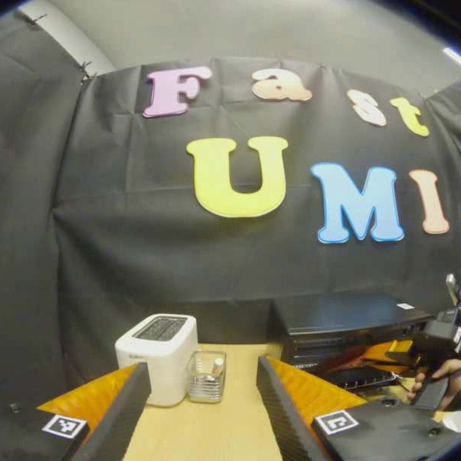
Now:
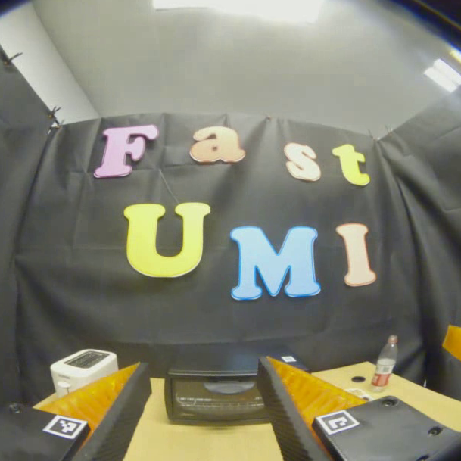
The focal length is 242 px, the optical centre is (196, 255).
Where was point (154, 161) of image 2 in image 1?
[213, 99]
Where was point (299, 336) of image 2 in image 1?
[387, 287]
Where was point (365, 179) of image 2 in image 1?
[425, 130]
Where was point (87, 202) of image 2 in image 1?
[138, 142]
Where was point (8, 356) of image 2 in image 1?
[50, 333]
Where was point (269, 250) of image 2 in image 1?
[353, 188]
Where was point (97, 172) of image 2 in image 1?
[147, 112]
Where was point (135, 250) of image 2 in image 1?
[206, 188]
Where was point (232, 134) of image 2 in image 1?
[293, 76]
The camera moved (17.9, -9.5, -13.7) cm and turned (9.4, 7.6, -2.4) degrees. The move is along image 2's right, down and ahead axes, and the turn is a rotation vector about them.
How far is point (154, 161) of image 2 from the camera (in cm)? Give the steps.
Same point in image 1: (213, 99)
Lens distortion: too large to triangulate
Depth by eye ≈ 105.9 cm
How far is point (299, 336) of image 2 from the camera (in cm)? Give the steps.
Same point in image 1: (387, 287)
Lens distortion: too large to triangulate
Depth by eye ≈ 88.2 cm
